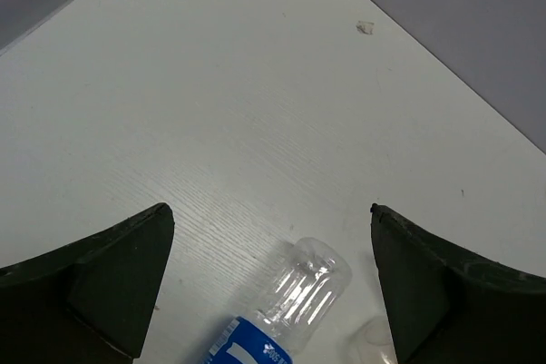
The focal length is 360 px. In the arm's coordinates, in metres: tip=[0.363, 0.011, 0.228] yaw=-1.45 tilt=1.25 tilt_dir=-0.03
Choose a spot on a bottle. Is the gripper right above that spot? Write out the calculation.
Bottle: pixel (255, 349)
Where the gripper would land: (188, 258)
Offset right in the picture ≈ 0.050 m
Offset up in the picture ≈ -0.074 m
Picture right, in the arm's axes = (cos(yaw), sin(yaw)) = (cos(-1.45), sin(-1.45)) = (0.121, -0.993)
Picture up, in the arm's axes = (-sin(yaw), cos(yaw)) = (0.993, 0.121)
Move = offset right × picture right + offset up × picture up = 0.050 × (0.121, -0.993) + (-0.074) × (0.993, 0.121) = (-0.067, -0.059) m
Target = tip + move = (0.363, 0.011) + (-0.067, -0.059) = (0.296, -0.048) m
Length of the move = √((-0.067)² + (-0.059)²) = 0.089 m
Lined up (within 0.02 m)? 0.089 ≥ 0.02, so no
